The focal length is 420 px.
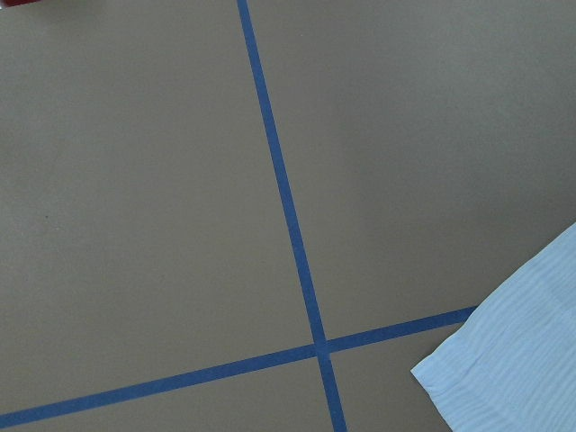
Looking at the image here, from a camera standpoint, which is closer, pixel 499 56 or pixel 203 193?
pixel 203 193

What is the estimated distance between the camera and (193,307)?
0.34 metres

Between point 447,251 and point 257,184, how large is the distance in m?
0.17

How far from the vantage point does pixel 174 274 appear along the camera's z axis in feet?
1.16

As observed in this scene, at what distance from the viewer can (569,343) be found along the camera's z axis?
0.33 metres

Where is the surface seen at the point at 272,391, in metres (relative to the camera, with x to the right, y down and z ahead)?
(-0.013, 0.135, 0.326)

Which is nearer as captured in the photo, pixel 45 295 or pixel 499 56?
pixel 45 295

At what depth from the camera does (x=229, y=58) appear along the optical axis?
0.41 m

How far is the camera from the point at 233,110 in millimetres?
397

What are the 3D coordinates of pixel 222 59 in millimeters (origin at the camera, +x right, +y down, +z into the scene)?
(-65, -157, 413)

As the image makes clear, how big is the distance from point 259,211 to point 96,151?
162 millimetres

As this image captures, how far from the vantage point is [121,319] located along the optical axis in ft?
1.12

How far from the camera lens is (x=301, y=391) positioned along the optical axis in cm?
32.6

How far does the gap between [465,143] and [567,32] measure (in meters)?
0.17

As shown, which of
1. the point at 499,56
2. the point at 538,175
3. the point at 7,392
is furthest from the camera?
the point at 499,56

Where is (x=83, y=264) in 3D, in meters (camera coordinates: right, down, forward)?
(-0.174, 0.039, 0.356)

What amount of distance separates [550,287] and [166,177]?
1.120 feet

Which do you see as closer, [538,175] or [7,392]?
[7,392]

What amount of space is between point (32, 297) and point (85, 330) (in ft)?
0.18

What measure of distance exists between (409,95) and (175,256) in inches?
10.38

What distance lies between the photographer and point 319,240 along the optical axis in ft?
1.18

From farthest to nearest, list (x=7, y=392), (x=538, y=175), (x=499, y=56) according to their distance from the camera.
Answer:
(x=499, y=56)
(x=538, y=175)
(x=7, y=392)

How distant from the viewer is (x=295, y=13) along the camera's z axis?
0.43 metres
